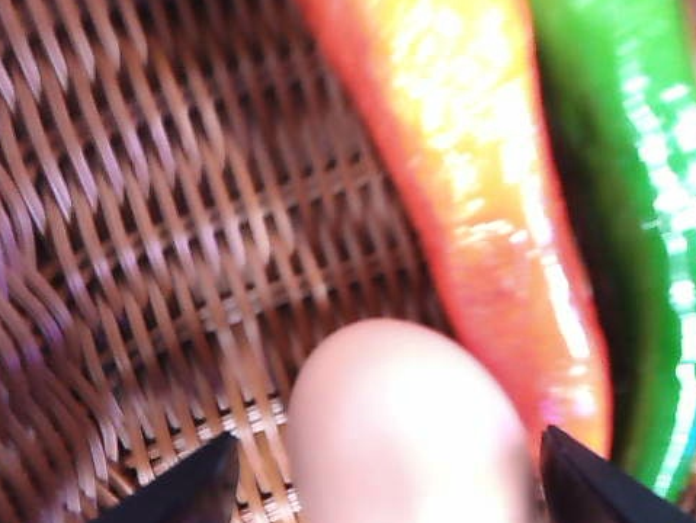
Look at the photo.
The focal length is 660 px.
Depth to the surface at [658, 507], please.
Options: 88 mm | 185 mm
88 mm
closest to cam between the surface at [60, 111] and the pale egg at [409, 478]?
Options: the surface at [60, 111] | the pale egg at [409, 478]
the pale egg at [409, 478]
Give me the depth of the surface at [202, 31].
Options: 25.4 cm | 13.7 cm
13.7 cm
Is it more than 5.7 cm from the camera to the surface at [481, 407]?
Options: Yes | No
Yes
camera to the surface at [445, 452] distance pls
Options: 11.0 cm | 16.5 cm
11.0 cm
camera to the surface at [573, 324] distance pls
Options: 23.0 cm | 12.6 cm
12.6 cm
